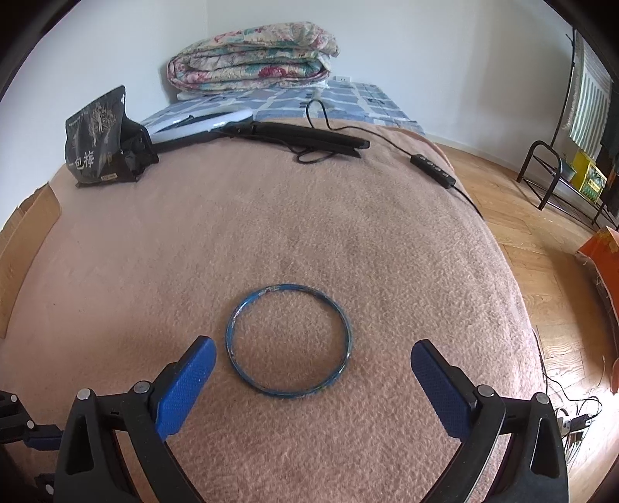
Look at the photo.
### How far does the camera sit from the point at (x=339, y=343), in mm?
about 128 mm

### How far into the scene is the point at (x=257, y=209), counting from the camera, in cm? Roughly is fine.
about 20 cm

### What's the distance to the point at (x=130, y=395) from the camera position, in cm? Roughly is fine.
about 6 cm

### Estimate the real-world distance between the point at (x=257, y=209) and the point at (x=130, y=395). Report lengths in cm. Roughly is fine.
about 18 cm

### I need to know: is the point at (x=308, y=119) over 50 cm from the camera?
nope

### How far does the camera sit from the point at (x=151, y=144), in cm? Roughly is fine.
about 27 cm

